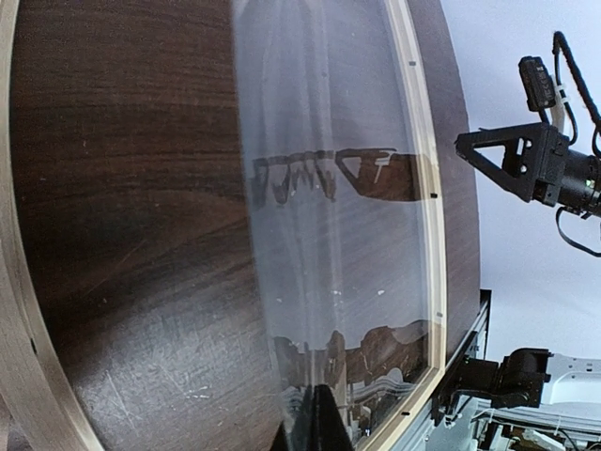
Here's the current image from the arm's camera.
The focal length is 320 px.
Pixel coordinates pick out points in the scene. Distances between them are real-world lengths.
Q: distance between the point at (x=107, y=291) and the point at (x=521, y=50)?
68.5 cm
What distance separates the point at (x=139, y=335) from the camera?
11.8 cm
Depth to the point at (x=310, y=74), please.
19.2 cm
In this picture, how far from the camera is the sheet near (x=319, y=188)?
19.9 cm
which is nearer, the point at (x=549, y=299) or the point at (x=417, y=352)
The point at (x=417, y=352)
